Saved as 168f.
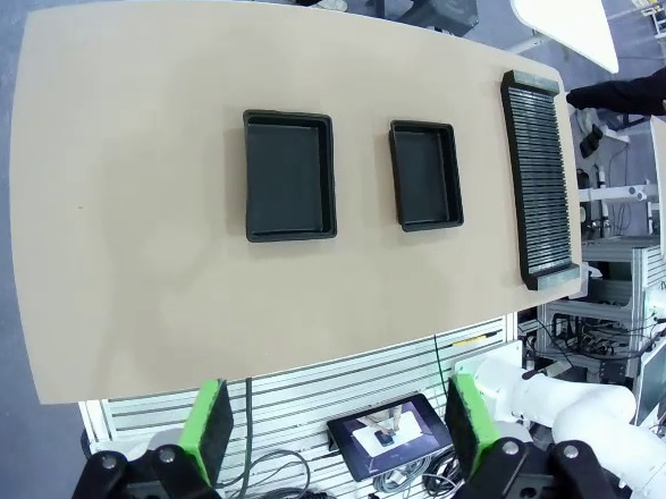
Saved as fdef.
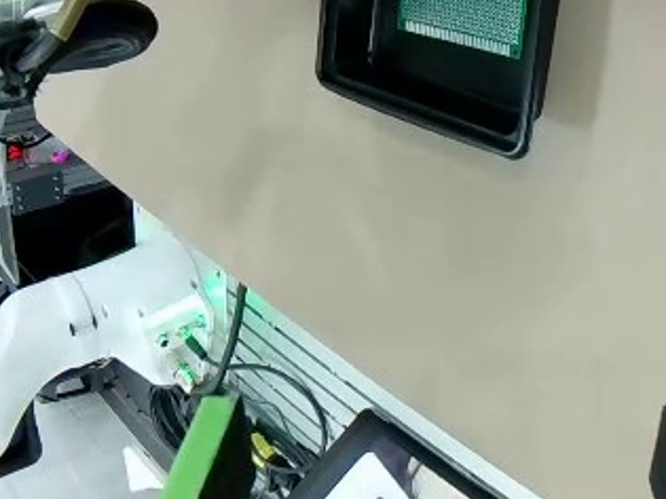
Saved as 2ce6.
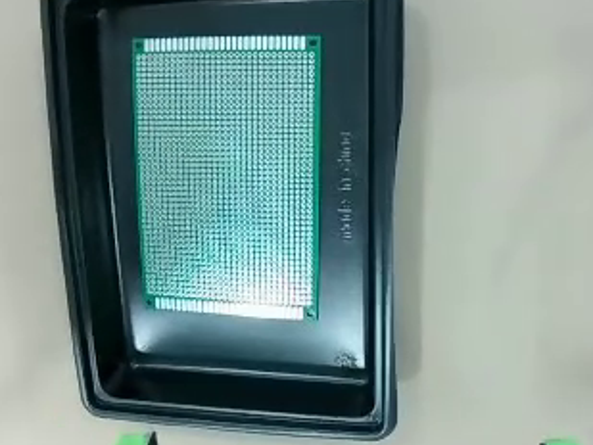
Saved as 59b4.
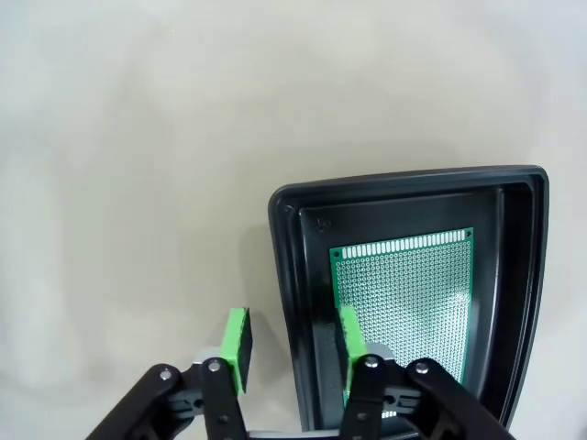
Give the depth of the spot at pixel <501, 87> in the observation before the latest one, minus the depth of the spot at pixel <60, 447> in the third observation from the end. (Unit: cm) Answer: -295.9 cm
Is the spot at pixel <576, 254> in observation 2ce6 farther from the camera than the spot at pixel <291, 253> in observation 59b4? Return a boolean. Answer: True
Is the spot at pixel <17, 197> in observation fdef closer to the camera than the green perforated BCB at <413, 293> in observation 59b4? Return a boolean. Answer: False
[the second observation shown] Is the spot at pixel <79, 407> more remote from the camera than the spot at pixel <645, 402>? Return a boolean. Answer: True
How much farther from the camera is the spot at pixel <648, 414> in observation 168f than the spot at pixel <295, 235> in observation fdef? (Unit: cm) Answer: 99.4 cm
